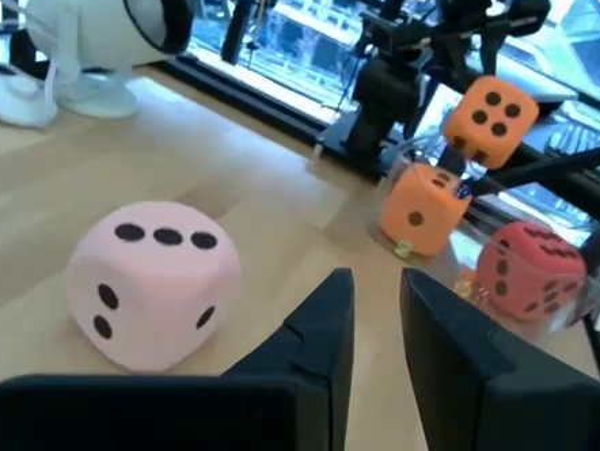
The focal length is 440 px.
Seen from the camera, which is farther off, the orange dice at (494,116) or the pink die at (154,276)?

The orange dice

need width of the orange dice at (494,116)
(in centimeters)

8.2 centimeters

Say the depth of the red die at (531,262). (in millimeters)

457 millimeters

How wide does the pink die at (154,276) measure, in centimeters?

10.3 centimeters

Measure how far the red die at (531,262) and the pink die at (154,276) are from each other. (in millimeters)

375 millimeters

